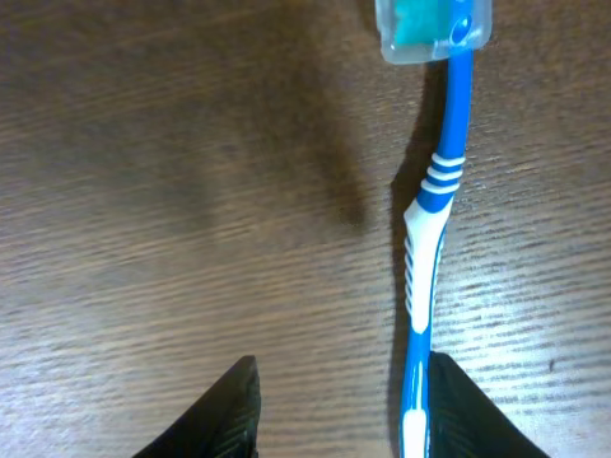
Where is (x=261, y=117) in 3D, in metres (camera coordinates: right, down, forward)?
(-0.011, -0.029, 0.110)

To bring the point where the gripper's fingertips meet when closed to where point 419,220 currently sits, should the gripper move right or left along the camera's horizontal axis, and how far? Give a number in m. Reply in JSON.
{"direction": "right", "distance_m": 0.026}

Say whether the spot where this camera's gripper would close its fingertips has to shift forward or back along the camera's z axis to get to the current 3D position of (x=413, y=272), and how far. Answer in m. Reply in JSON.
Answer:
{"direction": "forward", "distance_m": 0.024}

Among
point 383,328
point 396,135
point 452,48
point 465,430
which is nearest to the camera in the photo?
point 465,430

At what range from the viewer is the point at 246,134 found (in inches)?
4.41

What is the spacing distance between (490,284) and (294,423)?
8.5cm

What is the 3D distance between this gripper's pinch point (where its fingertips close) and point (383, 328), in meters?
0.042

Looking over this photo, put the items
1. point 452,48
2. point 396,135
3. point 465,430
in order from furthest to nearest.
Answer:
point 396,135 > point 452,48 > point 465,430

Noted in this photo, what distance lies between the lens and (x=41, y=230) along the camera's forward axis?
12.8cm

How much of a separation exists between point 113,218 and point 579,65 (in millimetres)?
133

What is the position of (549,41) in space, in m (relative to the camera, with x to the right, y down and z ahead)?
(0.060, -0.046, 0.097)

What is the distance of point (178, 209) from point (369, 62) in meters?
0.066

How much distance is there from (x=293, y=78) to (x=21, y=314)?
0.117m

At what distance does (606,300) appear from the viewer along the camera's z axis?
12.2 centimetres

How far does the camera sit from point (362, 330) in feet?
0.435

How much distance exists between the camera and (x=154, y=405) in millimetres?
151

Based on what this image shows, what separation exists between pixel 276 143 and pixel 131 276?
63mm

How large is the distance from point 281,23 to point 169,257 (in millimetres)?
74

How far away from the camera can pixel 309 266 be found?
0.411 feet

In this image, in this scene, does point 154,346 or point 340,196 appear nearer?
point 340,196

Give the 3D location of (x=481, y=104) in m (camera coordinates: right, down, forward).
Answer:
(0.046, -0.032, 0.104)

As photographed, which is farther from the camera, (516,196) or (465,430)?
(516,196)

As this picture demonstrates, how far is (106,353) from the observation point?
143 mm

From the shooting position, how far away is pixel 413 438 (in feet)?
0.478

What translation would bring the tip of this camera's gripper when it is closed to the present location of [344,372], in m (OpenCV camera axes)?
(0.007, 0.014, 0.045)

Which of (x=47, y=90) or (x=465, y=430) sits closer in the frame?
(x=465, y=430)

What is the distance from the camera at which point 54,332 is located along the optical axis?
0.142 m
